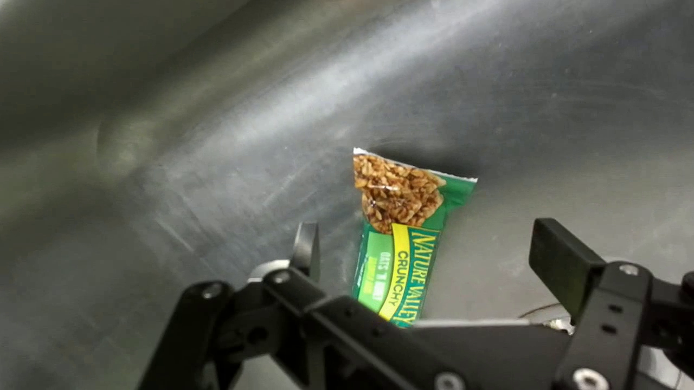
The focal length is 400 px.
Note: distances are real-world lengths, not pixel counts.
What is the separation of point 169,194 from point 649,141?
249 millimetres

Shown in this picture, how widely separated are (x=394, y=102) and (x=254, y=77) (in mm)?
72

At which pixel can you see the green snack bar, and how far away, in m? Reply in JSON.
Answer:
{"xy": [403, 239], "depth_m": 0.203}

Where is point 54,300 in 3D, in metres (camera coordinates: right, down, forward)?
(-0.126, 0.047, 0.168)

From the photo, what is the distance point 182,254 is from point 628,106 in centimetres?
24.5

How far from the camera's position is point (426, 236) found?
0.201m

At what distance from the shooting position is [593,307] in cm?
9.0

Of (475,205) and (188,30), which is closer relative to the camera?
(188,30)

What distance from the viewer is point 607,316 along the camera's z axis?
0.087m

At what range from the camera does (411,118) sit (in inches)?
7.85

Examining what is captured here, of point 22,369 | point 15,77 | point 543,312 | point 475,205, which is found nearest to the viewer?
point 15,77

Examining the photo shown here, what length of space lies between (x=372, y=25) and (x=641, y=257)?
0.186 m

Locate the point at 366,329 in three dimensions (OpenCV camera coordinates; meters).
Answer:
(0.003, 0.030, 0.085)

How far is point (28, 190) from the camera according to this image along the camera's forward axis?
0.533ft

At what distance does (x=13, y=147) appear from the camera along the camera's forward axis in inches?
5.84

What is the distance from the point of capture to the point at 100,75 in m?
0.154

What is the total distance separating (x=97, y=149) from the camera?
198 millimetres

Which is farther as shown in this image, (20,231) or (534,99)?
(534,99)
